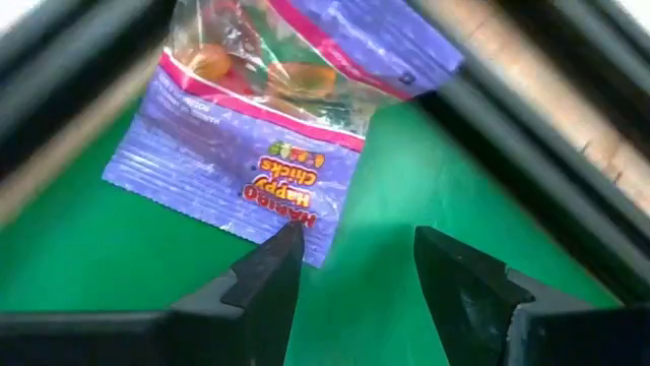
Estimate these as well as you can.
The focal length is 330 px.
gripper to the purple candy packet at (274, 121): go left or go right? Left.
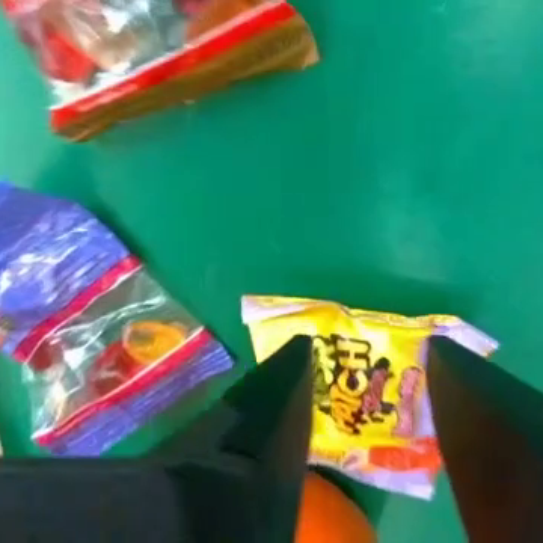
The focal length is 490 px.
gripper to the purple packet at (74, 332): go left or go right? Left.
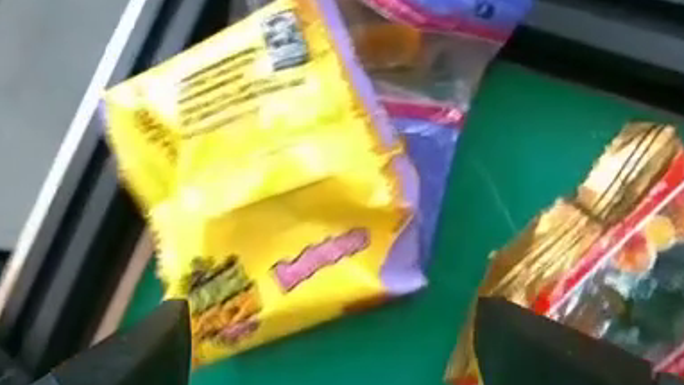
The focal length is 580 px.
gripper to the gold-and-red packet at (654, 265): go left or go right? Right.
